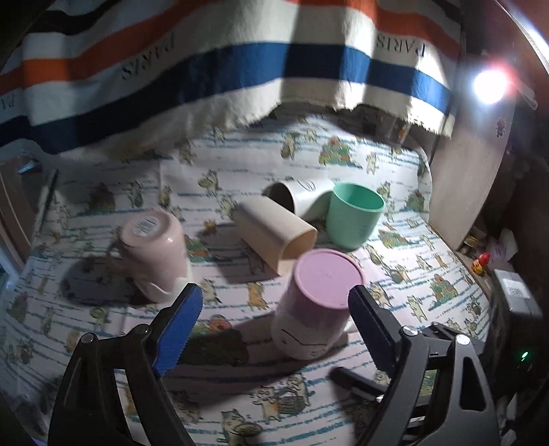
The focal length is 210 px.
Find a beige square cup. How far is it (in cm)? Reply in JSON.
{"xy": [275, 237], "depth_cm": 26.1}
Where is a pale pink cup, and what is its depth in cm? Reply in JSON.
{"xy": [154, 254], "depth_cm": 18.7}
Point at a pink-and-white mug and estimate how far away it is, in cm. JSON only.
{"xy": [317, 302], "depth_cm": 14.3}
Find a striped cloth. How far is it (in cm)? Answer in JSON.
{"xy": [240, 62], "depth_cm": 19.3}
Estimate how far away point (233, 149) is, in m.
0.36
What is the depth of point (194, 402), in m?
0.14
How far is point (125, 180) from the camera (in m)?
0.33
